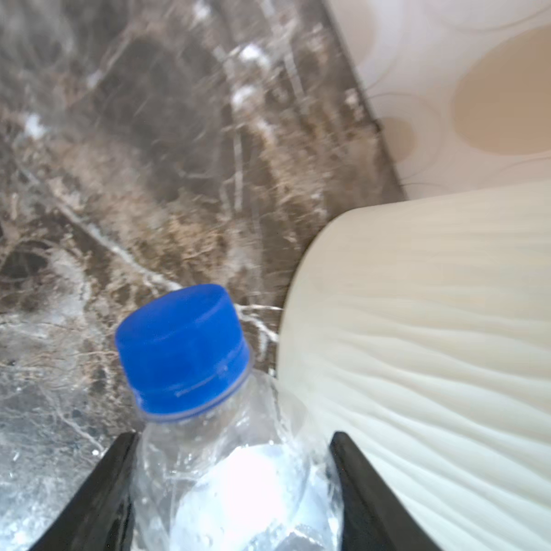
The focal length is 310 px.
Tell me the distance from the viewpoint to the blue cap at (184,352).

6.7cm from the camera.

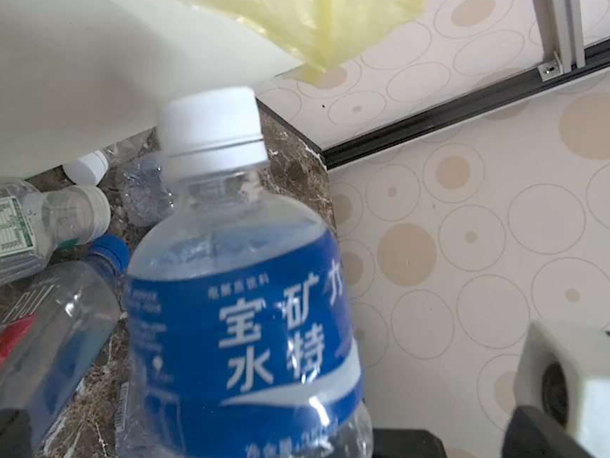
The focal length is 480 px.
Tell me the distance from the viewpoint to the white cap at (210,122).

12.8cm from the camera.

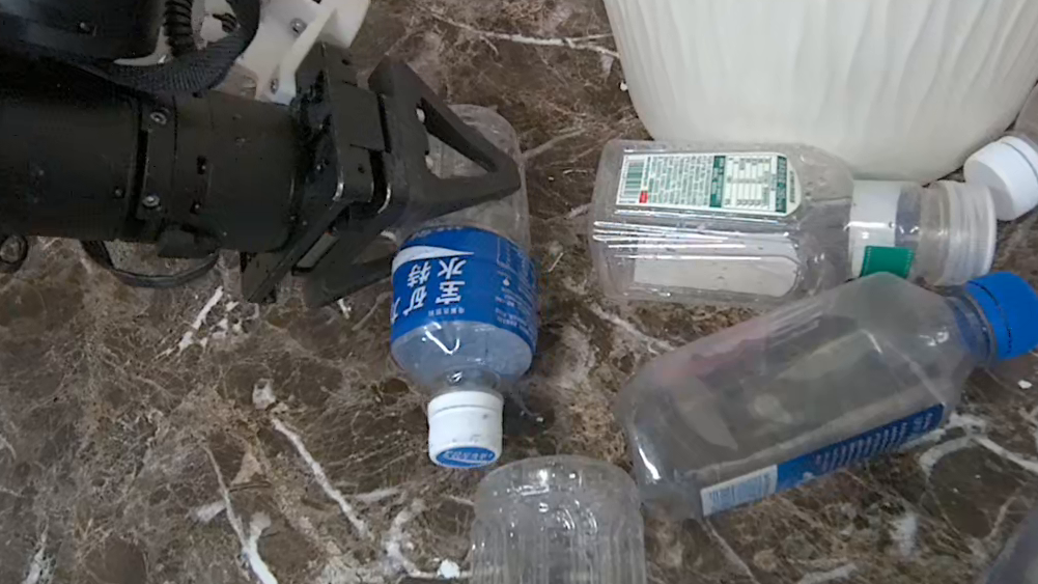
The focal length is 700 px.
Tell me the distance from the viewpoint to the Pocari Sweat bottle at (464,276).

28.1cm from the camera.

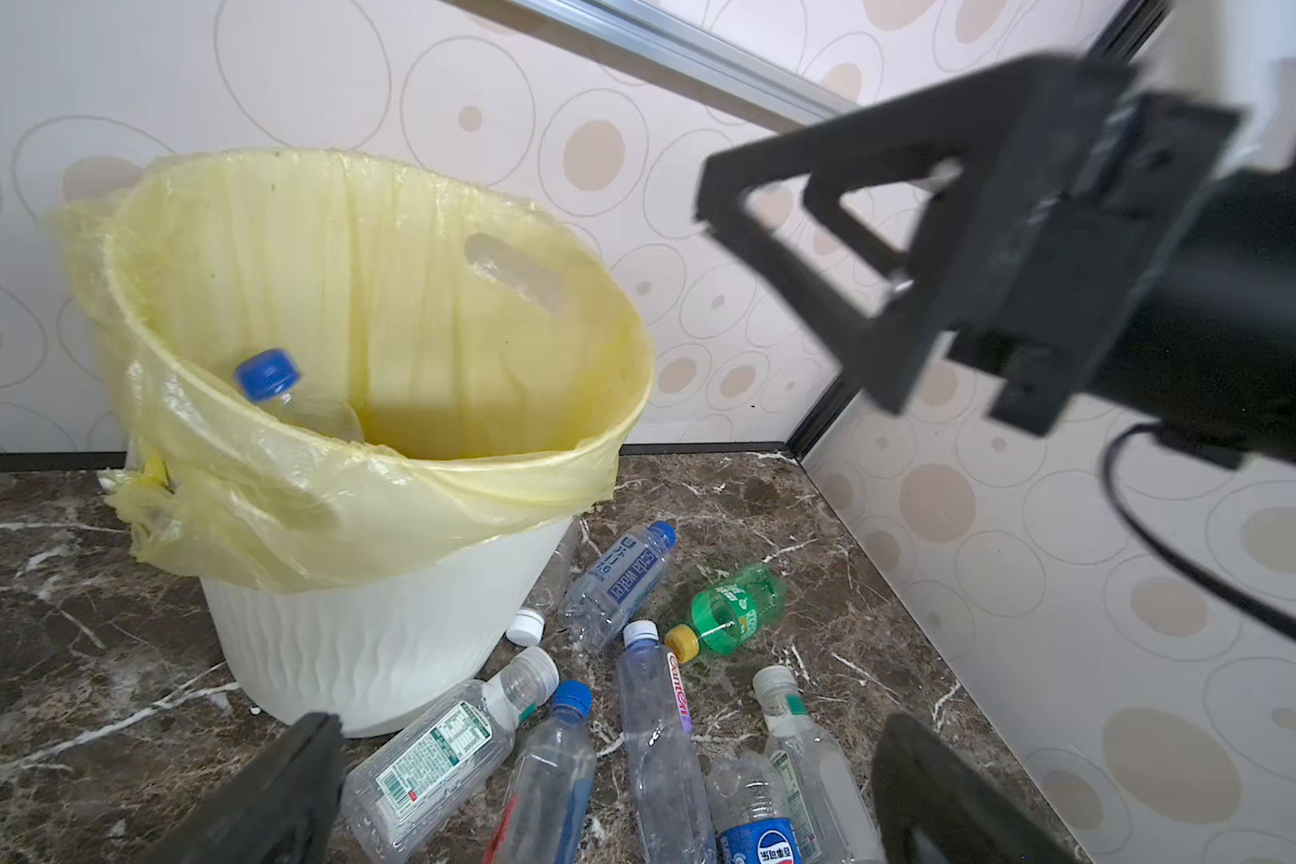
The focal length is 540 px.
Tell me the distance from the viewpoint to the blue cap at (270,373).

31.2cm from the camera.

